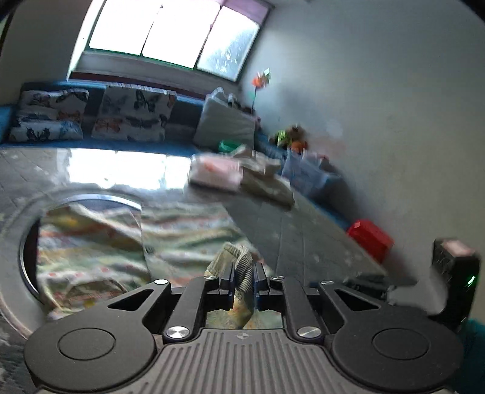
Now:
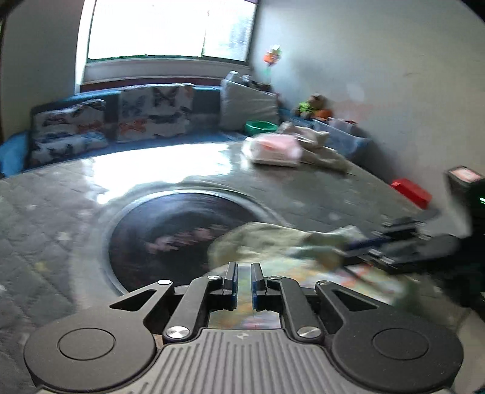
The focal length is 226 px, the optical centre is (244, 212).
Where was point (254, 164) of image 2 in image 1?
[191, 183]
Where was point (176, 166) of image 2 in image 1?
[114, 172]
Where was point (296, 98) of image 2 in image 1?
[276, 126]
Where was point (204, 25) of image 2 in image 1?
[205, 37]
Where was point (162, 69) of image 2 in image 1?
[153, 73]
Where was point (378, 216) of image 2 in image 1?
[309, 256]
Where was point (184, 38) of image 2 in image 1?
[182, 46]
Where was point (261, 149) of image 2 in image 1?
[201, 169]
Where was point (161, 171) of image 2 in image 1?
[99, 174]
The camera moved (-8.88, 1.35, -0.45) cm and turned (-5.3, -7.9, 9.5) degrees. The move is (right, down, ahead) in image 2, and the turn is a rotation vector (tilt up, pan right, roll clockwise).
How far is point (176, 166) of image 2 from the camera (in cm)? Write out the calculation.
Match in image 1: (114, 172)
Lens distortion: too large to triangulate
Depth by eye ~ 46.0 cm
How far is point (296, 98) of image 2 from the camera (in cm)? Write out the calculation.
Match in image 1: (276, 126)
Lens distortion: too large to triangulate
Depth by eye ~ 214.0 cm
